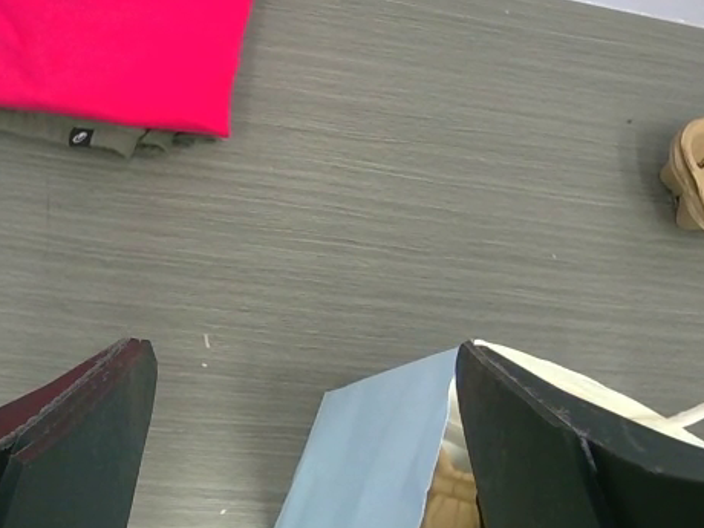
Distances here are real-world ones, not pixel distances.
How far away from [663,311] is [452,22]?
12.46 inches

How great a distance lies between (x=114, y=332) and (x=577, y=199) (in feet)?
1.31

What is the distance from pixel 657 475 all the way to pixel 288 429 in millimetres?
382

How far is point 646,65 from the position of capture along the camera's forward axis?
59.7 centimetres

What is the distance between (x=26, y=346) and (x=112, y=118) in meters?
0.17

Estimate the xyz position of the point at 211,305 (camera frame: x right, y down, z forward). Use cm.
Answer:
(-10.4, 3.1, 44.0)

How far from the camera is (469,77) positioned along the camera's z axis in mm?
547

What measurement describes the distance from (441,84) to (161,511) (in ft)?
1.35

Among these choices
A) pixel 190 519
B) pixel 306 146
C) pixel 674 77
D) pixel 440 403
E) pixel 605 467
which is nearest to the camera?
pixel 605 467

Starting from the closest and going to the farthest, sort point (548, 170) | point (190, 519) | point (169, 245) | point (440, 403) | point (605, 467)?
point (605, 467), point (440, 403), point (190, 519), point (169, 245), point (548, 170)

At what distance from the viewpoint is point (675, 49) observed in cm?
61.0

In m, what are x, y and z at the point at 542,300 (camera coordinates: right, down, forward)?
(0.156, 0.030, 0.502)

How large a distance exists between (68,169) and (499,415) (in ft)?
1.38

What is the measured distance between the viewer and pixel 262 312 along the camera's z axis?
1.467 ft

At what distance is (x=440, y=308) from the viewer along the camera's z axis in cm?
48.0

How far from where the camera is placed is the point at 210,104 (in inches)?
16.95

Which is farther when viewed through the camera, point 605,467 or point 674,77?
point 674,77

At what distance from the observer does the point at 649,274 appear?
532 millimetres

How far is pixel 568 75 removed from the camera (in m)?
0.57

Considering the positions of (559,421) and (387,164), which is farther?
(387,164)

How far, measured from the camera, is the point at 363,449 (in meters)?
0.27

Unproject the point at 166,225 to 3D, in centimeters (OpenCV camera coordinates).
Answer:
(-14.1, -2.9, 44.9)

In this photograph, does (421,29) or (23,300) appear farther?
(421,29)
